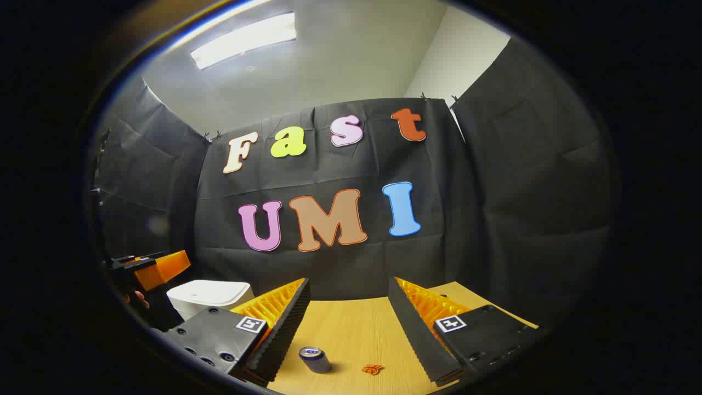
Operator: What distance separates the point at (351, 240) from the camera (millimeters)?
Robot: That's 870 mm.
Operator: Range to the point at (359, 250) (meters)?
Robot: The camera is 0.860 m from the point at (359, 250).
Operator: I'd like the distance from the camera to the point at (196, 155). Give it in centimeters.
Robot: Approximately 89.3 cm.
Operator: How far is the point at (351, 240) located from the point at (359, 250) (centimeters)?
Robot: About 6.9 cm apart.
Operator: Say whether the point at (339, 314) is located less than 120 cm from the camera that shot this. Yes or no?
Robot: Yes
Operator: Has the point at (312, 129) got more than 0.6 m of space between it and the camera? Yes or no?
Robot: Yes
